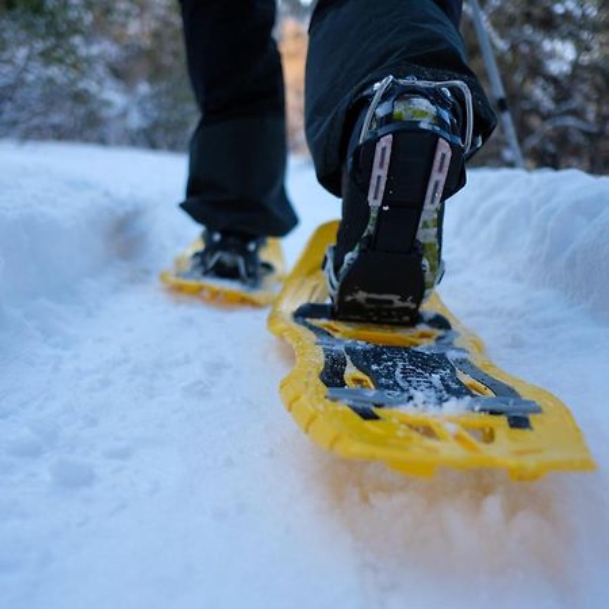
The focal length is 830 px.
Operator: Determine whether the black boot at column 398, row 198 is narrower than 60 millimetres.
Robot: Nope.
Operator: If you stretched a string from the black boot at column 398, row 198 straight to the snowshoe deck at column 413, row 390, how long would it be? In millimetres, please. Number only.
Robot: 175
